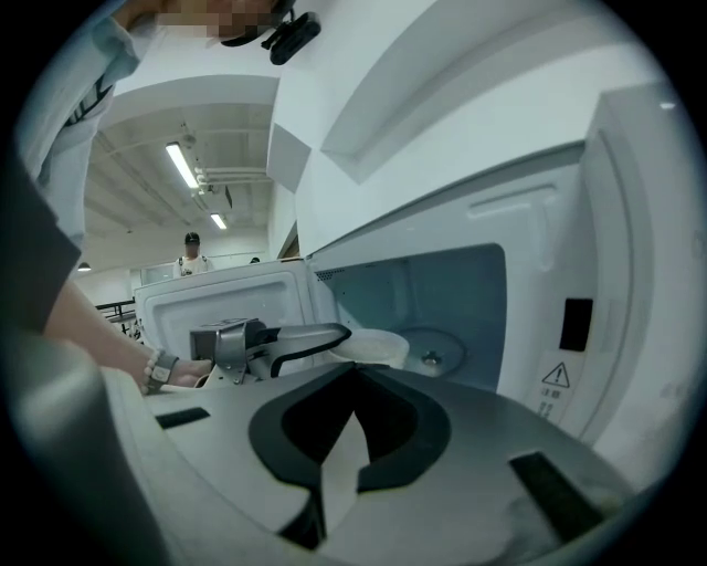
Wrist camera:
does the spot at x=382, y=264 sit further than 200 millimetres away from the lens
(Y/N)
Y
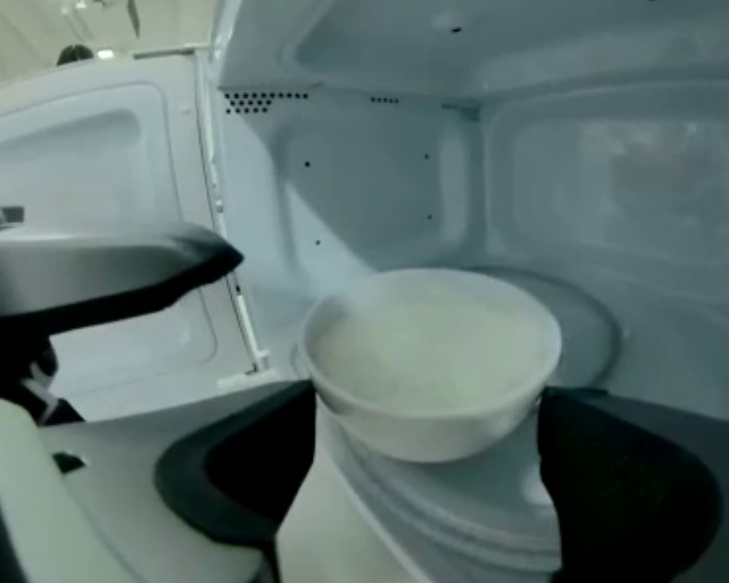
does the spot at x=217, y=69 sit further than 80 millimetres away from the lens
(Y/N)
Y
